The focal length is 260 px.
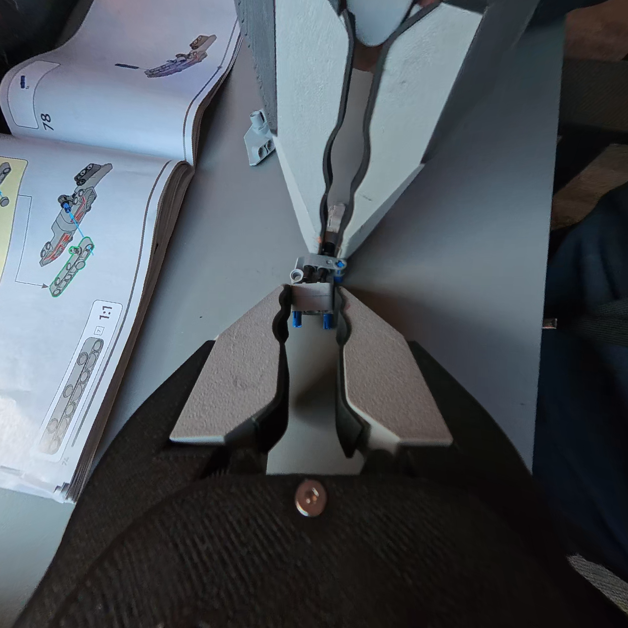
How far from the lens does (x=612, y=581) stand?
307 mm

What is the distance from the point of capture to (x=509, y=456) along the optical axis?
6.0 centimetres

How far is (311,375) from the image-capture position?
145mm

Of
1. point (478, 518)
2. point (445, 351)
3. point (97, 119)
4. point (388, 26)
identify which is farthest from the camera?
point (97, 119)

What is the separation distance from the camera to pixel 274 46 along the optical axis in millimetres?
89

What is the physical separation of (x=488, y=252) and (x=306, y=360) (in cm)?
13.0

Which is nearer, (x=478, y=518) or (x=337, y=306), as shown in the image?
(x=478, y=518)

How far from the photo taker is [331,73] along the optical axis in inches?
3.62

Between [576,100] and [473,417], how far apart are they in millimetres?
416

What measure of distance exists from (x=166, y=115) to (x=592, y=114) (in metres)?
0.418

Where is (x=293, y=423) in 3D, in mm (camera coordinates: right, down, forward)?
(-11, 58, 139)

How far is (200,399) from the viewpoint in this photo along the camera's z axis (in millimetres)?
73

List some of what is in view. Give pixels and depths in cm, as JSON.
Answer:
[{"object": "small grey lego assembly", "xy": [314, 288], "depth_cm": 14.0}, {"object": "open instruction booklet", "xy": [102, 170], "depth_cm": 15.4}, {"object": "grey table", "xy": [237, 220], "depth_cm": 16.8}]

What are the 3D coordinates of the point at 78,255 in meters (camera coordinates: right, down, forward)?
(-0.133, -0.033, 0.149)

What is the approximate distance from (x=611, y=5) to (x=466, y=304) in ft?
7.477

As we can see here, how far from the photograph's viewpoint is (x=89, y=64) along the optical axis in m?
0.184

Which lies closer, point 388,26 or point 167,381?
point 167,381

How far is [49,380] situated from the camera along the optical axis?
0.137 m
